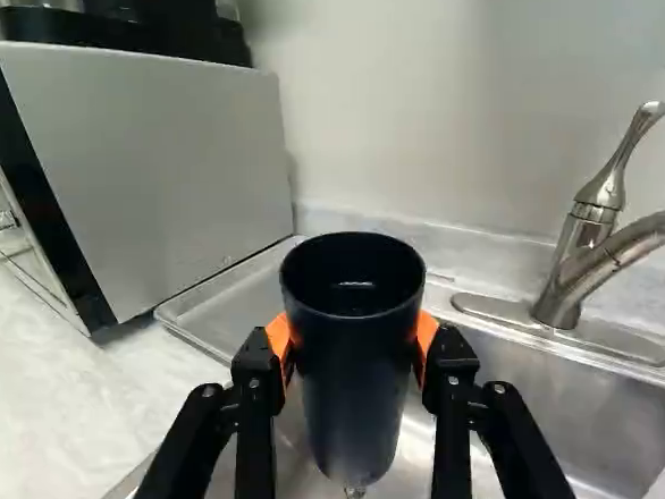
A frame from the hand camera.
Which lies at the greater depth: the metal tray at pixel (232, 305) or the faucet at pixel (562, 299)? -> Between the metal tray at pixel (232, 305) and the faucet at pixel (562, 299), the object deeper in the scene is the metal tray.
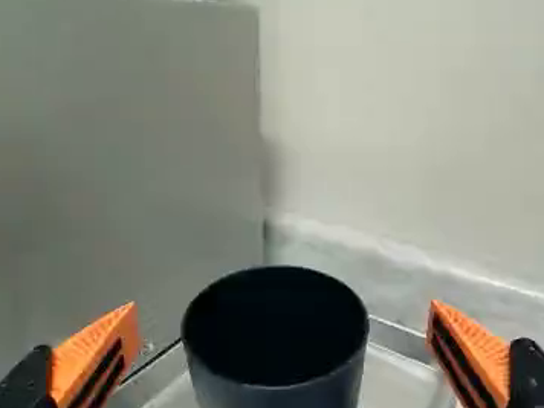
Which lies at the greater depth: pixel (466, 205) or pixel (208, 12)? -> Between pixel (466, 205) and pixel (208, 12), the object deeper in the scene is pixel (466, 205).
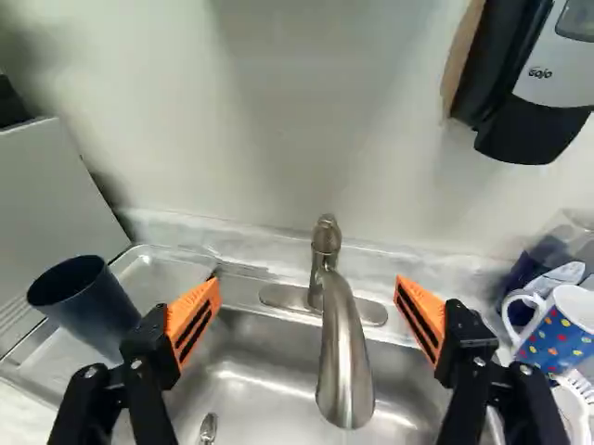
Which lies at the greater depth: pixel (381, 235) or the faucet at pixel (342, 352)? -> Between pixel (381, 235) and the faucet at pixel (342, 352), the object deeper in the scene is pixel (381, 235).
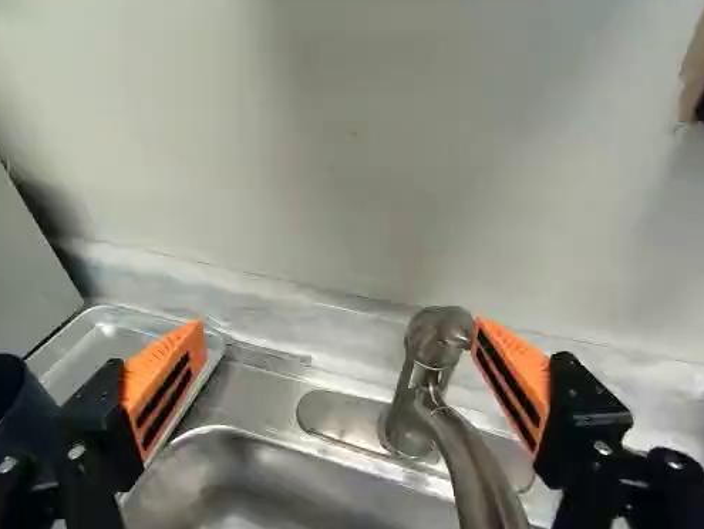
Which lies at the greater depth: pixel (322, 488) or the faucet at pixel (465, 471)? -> Between pixel (322, 488) and the faucet at pixel (465, 471), the object deeper in the scene is pixel (322, 488).
